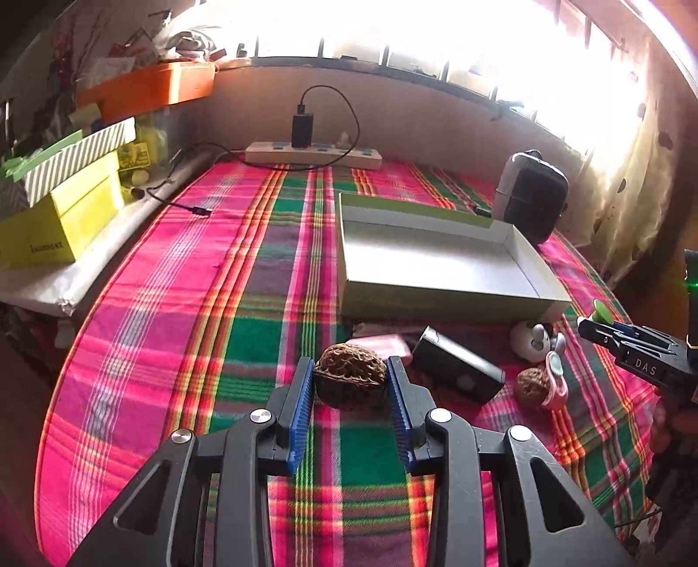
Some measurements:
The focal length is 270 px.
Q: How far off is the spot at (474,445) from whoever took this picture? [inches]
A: 2.4 inches
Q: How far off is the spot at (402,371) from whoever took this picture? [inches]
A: 4.1 inches
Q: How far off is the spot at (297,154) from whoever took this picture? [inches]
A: 17.1 inches
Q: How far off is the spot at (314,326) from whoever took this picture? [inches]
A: 7.7 inches
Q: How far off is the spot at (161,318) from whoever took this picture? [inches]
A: 6.8 inches
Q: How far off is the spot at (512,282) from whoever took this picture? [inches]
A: 10.8 inches
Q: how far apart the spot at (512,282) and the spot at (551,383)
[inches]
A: 5.8 inches
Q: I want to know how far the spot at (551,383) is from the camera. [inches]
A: 6.3 inches
